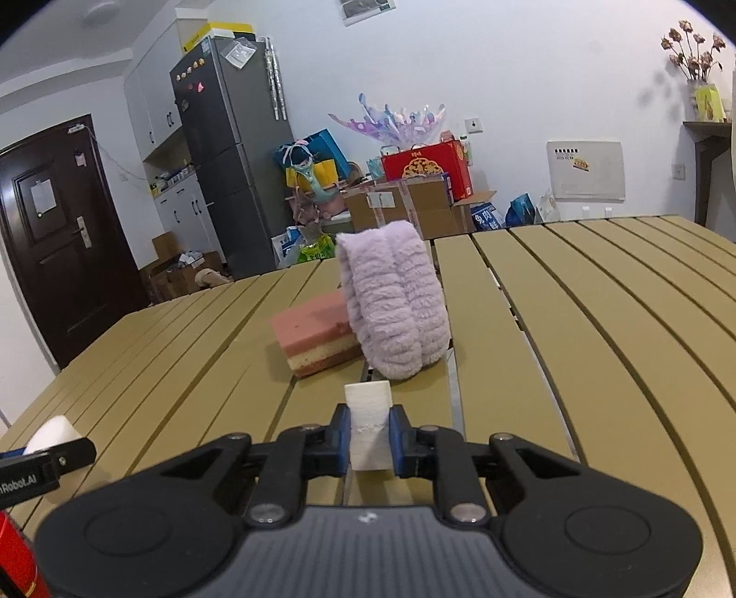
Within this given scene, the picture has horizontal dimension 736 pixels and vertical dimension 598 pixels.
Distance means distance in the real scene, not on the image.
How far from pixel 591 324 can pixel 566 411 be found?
0.328ft

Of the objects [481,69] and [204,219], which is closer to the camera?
[481,69]

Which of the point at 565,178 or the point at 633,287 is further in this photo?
the point at 565,178

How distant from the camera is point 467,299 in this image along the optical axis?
31.4cm

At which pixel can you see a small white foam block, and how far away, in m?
(368, 423), 0.134 m

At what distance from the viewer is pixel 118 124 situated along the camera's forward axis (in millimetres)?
2292

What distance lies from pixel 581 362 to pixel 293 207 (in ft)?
7.11

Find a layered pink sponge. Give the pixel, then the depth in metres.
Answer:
(318, 334), 0.251 metres

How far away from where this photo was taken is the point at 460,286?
13.46 inches

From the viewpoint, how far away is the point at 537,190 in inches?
64.02

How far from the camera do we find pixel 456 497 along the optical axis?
0.201 ft

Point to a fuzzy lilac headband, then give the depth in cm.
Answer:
(396,299), 21.2 cm

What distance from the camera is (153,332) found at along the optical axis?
1.589 feet

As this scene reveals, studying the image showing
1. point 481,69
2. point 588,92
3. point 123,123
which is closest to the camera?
point 588,92

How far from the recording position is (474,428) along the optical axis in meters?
0.18

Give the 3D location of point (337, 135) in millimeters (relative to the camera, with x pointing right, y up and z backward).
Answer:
(-211, 1263, -1940)

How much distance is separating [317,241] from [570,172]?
5.072 feet

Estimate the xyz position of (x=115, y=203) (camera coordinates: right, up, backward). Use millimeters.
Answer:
(-2508, 1272, -2496)

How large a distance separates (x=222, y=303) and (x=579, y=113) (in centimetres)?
191.2

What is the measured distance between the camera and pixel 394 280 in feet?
0.70
